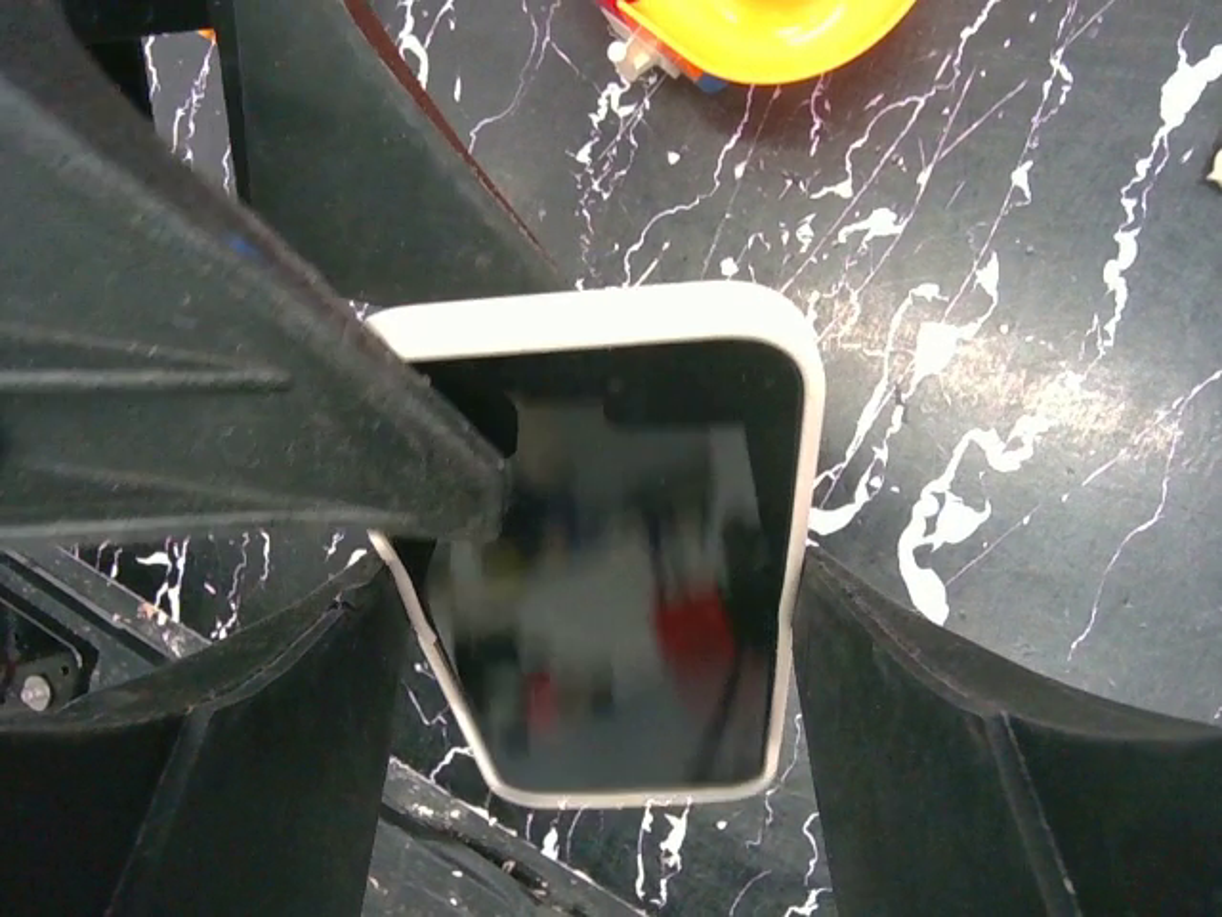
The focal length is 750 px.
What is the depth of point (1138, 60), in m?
0.239
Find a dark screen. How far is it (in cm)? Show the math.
Pixel: (611, 574)
Endpoints: (379, 545), (804, 545)
Size in the image = 804 − 379 = 425 px
True size ≈ 7.3 cm
Depth = focal length × true size ÷ size in the image = 750 × 7.3 ÷ 425 = 12.9 cm
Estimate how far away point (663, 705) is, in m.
0.158
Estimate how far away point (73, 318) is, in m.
0.083
